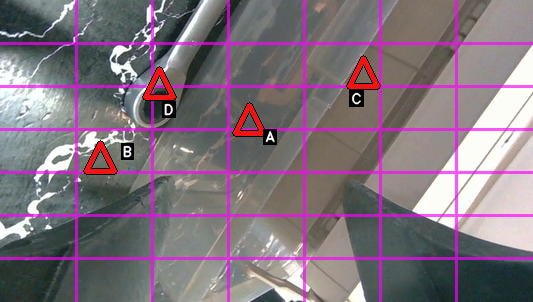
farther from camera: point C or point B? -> Point C.
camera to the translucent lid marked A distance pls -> 20.2 centimeters.
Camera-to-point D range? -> 20.1 centimeters.
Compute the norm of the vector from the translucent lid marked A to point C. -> 22.5 centimeters.
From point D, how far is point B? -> 6.4 centimeters.
